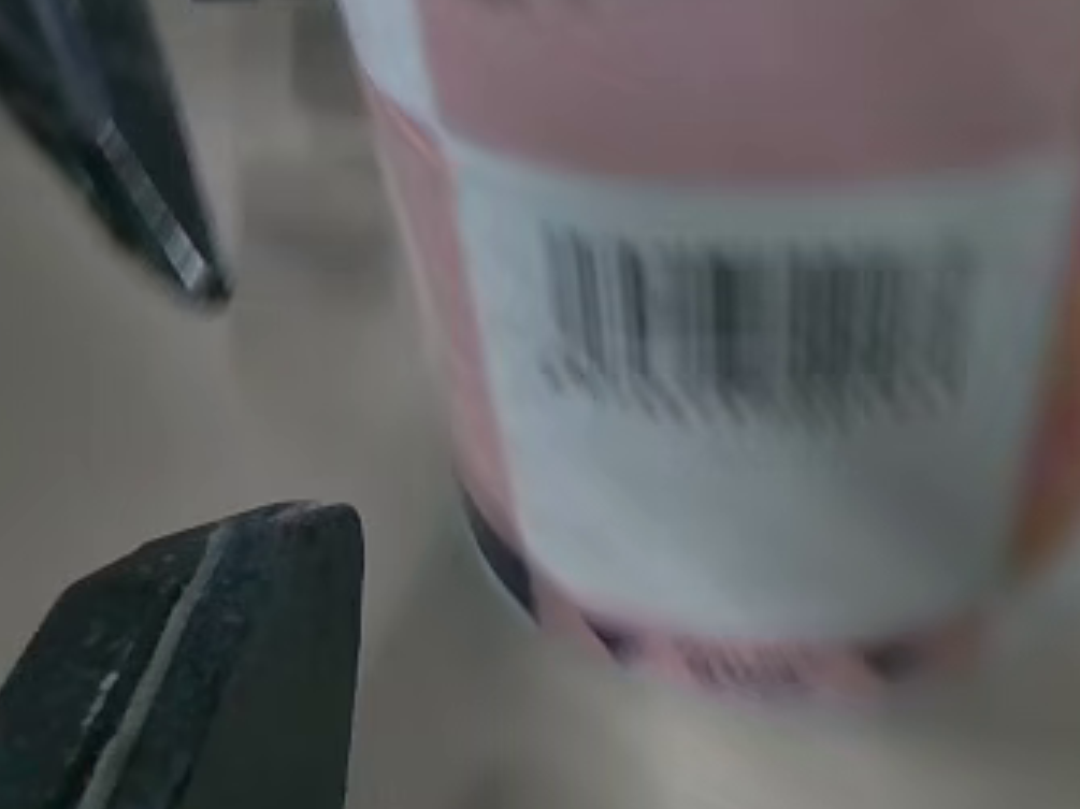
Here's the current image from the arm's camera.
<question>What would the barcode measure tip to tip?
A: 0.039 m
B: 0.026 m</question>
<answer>B</answer>
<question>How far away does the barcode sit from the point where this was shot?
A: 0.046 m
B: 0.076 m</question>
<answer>B</answer>
